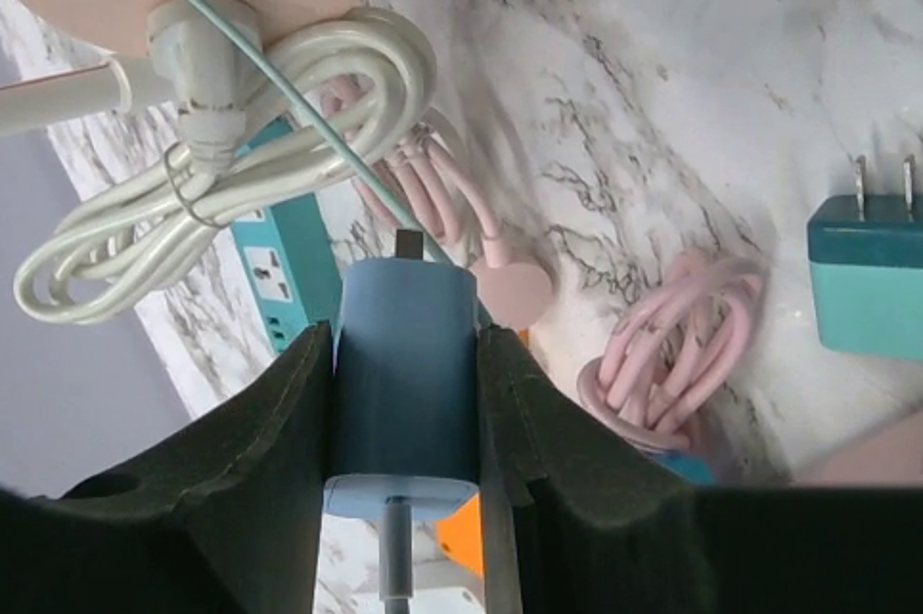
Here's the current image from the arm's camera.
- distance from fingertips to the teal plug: 5.8 inches
